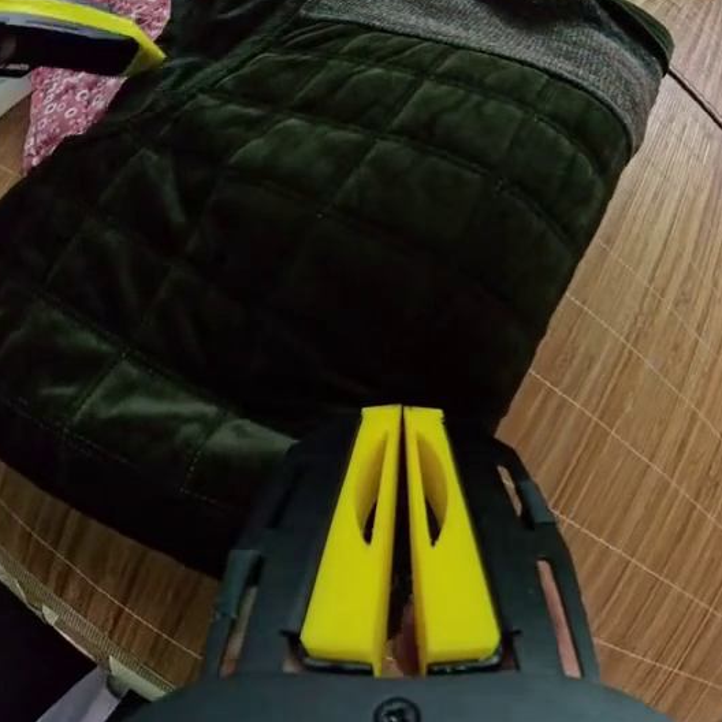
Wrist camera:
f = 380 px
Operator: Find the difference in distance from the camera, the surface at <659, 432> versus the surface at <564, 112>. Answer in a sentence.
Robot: That's about 6.2 cm.
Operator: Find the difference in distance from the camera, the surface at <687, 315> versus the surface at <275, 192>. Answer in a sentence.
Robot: That's about 7.1 cm.
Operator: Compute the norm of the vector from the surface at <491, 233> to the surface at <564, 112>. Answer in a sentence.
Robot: My estimate is 7.5 cm.
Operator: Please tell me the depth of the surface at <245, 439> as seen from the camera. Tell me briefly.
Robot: About 13.0 cm from the camera.
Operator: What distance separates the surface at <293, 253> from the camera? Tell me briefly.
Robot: Depth: 13.7 cm.
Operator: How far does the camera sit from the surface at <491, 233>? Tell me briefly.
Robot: Roughly 13.5 cm.
